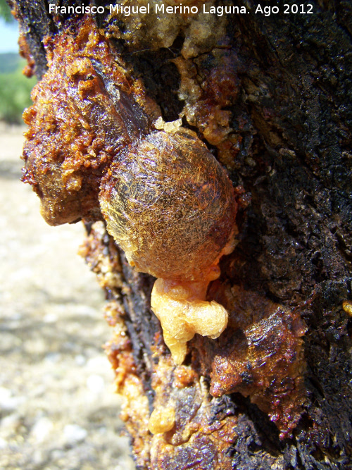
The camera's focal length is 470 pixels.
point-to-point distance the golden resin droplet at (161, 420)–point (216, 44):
11 centimetres
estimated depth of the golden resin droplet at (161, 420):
15 centimetres
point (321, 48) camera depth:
11 centimetres
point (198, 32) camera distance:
12 centimetres
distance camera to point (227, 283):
14 centimetres
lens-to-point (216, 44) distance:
12 centimetres
